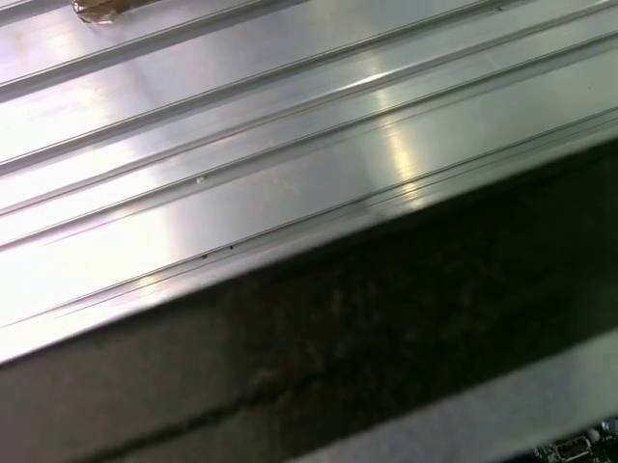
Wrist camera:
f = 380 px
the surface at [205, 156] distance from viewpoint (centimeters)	21
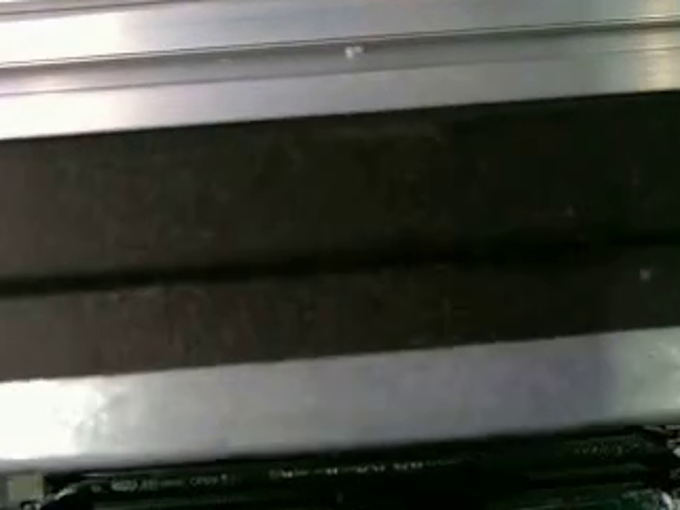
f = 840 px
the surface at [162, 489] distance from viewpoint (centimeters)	19
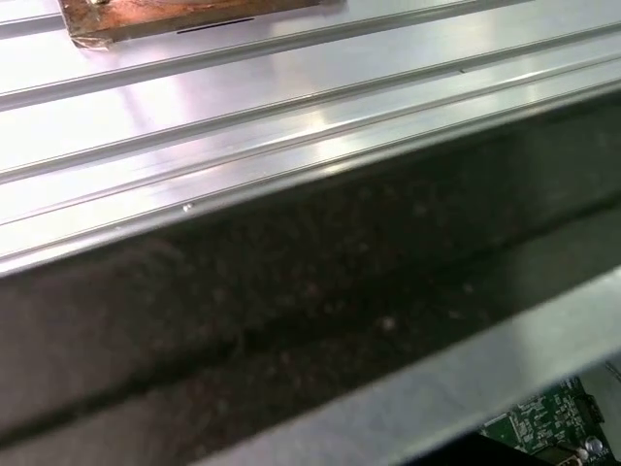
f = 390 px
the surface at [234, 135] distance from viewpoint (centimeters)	21
